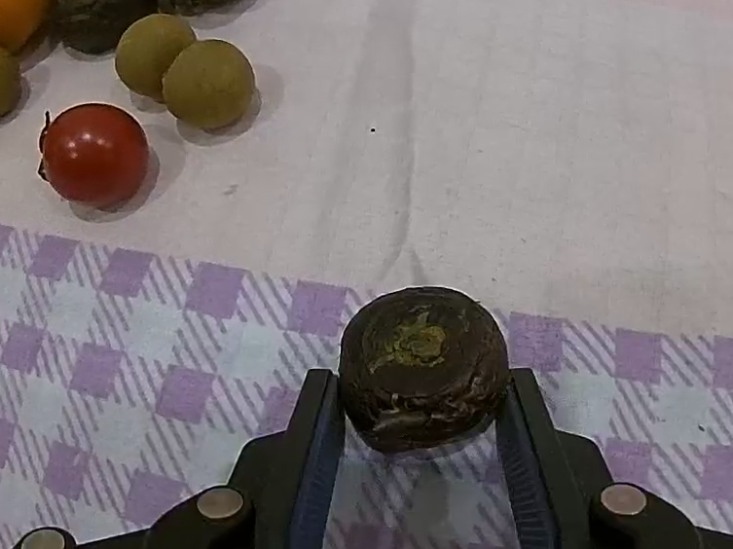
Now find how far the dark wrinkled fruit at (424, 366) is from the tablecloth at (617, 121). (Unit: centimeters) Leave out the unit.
9.4
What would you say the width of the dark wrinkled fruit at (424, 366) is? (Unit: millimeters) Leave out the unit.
32
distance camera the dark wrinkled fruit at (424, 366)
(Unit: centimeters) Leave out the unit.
10.9
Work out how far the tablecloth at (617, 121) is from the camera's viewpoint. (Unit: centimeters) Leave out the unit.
16.1
